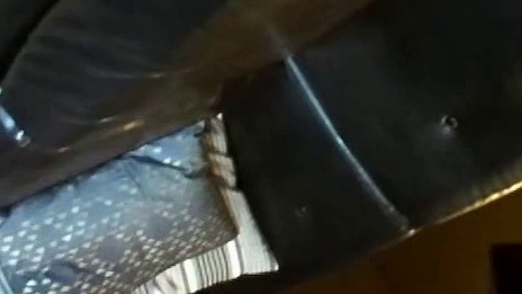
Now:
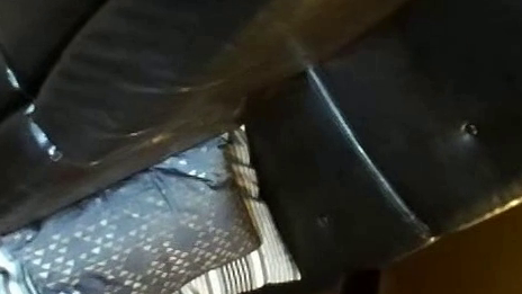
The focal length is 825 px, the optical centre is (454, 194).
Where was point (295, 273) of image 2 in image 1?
[272, 263]
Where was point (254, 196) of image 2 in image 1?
[231, 186]
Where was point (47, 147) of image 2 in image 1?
[15, 131]
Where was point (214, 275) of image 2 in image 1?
[189, 264]
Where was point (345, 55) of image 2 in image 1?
[324, 45]
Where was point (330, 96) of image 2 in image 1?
[308, 86]
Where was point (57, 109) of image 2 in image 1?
[25, 93]
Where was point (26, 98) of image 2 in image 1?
out of view
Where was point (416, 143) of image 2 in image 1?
[395, 135]
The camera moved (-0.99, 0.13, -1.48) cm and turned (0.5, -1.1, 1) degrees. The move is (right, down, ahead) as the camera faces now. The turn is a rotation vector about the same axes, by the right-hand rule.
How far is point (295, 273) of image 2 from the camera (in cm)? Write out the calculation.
Match in image 1: (272, 263)
Lens distortion: small
Without the rotation = (272, 263) rotated by (-0.5, 1.1, -1) degrees = (290, 273)
Parallax in x = 290 - 295 = -5 px, too small to triangulate
Estimated depth ≈ 168.4 cm
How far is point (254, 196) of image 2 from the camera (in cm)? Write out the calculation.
Match in image 1: (231, 186)
Lens distortion: small
Without the rotation = (231, 186) rotated by (-0.5, 1.1, -1) degrees = (248, 197)
Parallax in x = 248 - 254 = -6 px, too small to triangulate
Estimated depth ≈ 161.5 cm
